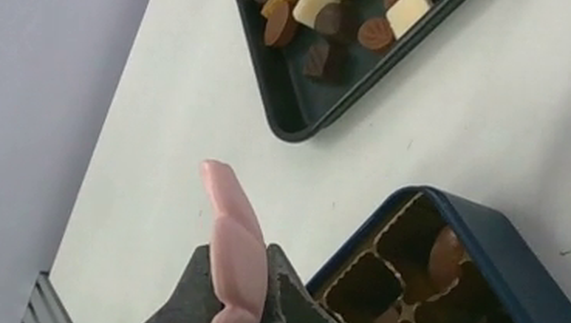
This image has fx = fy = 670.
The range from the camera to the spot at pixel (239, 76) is 58cm.
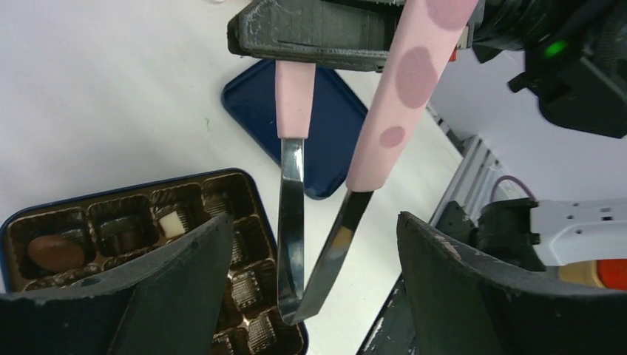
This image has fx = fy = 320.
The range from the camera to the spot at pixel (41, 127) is 28cm.
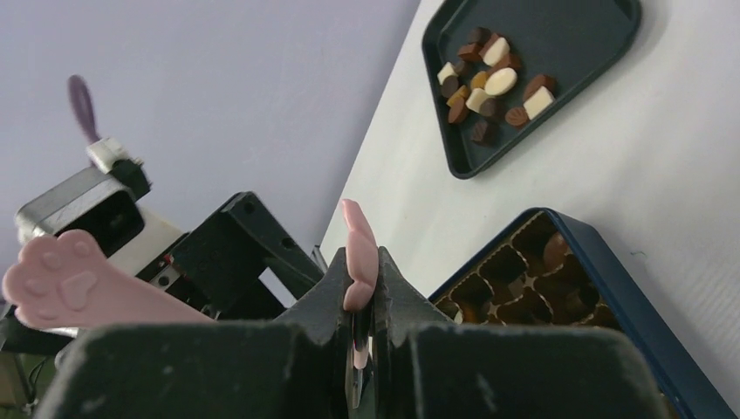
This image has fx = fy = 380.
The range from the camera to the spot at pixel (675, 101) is 28cm.
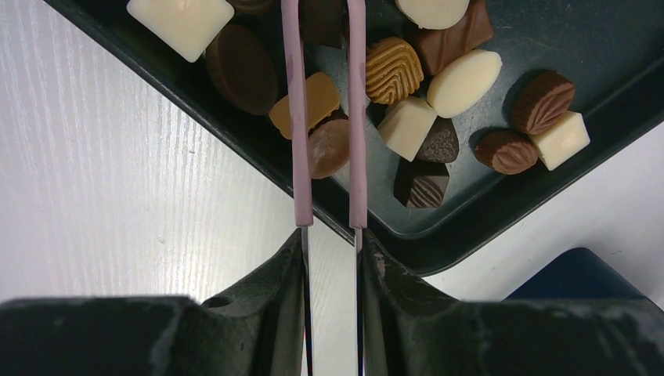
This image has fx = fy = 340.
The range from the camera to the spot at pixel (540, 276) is 29cm.
